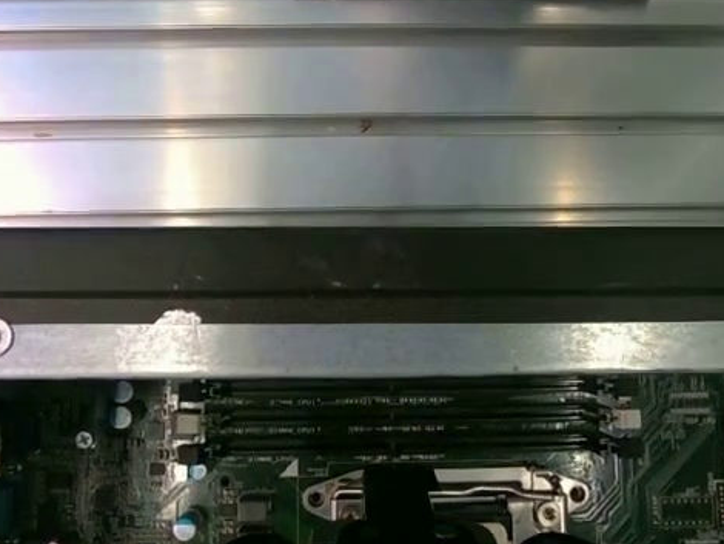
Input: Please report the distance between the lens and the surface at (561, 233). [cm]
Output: about 7.8 cm
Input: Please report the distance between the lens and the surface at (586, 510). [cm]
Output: about 22.5 cm
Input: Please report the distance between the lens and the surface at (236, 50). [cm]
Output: about 26.2 cm
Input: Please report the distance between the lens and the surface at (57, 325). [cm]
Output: about 7.6 cm
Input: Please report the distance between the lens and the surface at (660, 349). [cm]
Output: about 7.8 cm
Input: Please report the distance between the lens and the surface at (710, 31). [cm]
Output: about 27.0 cm
